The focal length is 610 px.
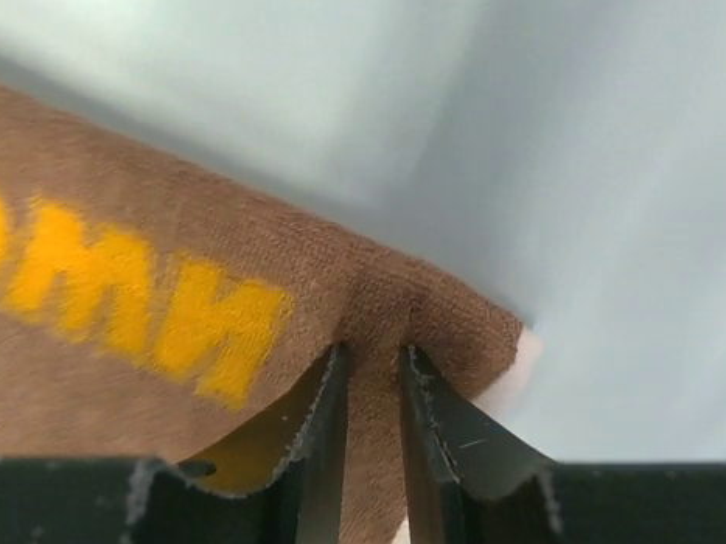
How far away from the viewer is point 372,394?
0.502 ft

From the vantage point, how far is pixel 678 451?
0.155m

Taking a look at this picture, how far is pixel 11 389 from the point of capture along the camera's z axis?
0.547 ft

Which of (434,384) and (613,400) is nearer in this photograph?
(434,384)

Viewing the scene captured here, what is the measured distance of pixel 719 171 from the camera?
135 mm

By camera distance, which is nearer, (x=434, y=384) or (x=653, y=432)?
(x=434, y=384)

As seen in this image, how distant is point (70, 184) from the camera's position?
14.7cm

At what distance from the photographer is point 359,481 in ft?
0.532

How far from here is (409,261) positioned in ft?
0.467

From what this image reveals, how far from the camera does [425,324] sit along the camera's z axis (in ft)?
0.478

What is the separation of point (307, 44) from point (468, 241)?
0.057 metres

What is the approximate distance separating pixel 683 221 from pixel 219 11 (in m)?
0.114

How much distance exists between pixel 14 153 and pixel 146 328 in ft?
0.170

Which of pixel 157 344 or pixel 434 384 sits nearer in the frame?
pixel 434 384

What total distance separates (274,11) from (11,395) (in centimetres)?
12.4

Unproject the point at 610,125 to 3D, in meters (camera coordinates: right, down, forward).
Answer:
(0.054, -0.032, 0.134)

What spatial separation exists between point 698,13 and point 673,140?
0.085 ft

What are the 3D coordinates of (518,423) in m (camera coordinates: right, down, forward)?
(0.040, 0.040, 0.156)

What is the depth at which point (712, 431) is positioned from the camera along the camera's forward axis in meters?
0.153

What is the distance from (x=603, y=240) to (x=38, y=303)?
0.467 feet

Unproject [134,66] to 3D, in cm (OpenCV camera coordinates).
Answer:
(-5.2, -4.6, 14.0)
